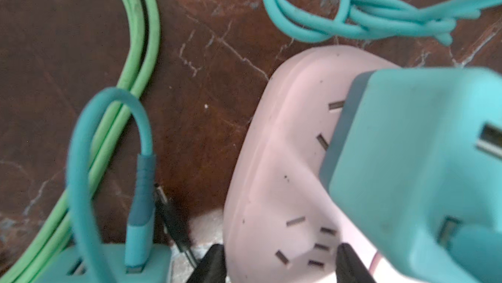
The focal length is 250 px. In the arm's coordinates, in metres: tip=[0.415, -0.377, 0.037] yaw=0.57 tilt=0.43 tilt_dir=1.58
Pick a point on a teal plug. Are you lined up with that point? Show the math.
Teal plug: pixel (443, 138)
Spot straight below the gripper: (279, 260)
Error right in the image ≈ 0.018 m
Error up in the image ≈ 0.051 m
Image right, in the arm's axes = (cos(yaw), sin(yaw)) = (cos(0.57), sin(0.57)) = (0.842, 0.540)
Image up, in the arm's axes = (-sin(yaw), cos(yaw)) = (-0.540, 0.842)
Move = error right × image right + error up × image up = 0.018 × (0.842, 0.540) + 0.051 × (-0.540, 0.842) = (-0.012, 0.053) m
New position = tip + move = (0.415, -0.377) + (-0.012, 0.053) = (0.403, -0.324) m
Length of the move = √((-0.012)² + 0.053²) = 0.054 m
Lined up (within 0.02 m)? 0.054 ≥ 0.02, so no
